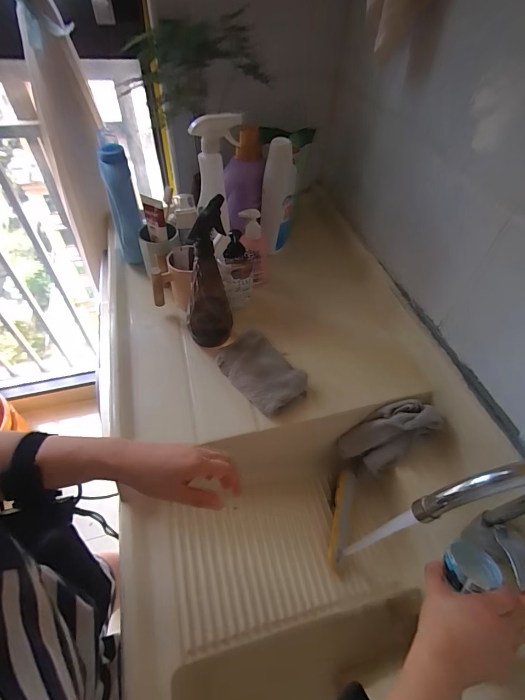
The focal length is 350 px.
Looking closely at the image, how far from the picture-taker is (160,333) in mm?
798

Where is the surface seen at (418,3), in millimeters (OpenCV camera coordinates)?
(229, -509, 508)

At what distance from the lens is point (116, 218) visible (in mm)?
725

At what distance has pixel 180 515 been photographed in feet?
1.692

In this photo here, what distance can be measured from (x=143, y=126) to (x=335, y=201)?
21.92 inches

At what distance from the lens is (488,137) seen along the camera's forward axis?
95.0 cm

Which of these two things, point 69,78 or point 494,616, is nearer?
point 494,616

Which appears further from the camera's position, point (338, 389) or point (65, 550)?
point (338, 389)

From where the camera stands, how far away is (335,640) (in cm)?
57.1

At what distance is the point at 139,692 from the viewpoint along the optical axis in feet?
1.325

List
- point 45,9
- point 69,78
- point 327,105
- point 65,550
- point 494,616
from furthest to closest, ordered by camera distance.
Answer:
point 327,105
point 69,78
point 45,9
point 65,550
point 494,616

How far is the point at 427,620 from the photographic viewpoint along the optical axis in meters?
0.368

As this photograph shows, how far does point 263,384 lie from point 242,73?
582 mm

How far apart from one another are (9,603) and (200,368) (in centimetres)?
42.1

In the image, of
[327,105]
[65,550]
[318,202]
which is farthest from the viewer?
[318,202]

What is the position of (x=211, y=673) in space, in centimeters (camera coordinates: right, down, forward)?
(-8.1, 51.4, 55.1)

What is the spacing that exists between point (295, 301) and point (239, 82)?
0.437m

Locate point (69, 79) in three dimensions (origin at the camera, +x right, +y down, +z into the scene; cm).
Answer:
(-37.4, -52.5, 67.2)

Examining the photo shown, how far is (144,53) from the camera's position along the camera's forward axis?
0.717 meters

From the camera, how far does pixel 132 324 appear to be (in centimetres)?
83.6

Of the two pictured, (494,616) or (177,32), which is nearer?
(494,616)

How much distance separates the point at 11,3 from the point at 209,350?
67.9 centimetres

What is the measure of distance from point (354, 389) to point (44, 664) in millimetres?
533
